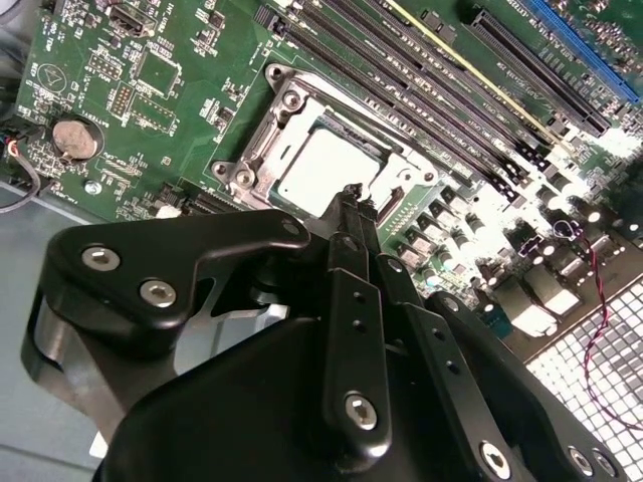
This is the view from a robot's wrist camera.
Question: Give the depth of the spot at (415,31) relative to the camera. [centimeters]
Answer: It's about 17.0cm away.

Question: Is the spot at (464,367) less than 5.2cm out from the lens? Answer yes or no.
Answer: No.

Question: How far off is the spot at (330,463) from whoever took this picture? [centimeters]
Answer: The depth is 6.1cm.

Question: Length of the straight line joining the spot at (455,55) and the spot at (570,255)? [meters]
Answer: The distance is about 0.139m.

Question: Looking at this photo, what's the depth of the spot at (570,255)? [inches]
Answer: 9.1in or so.

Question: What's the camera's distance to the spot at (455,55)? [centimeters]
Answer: The camera is 16.7cm from the spot at (455,55).

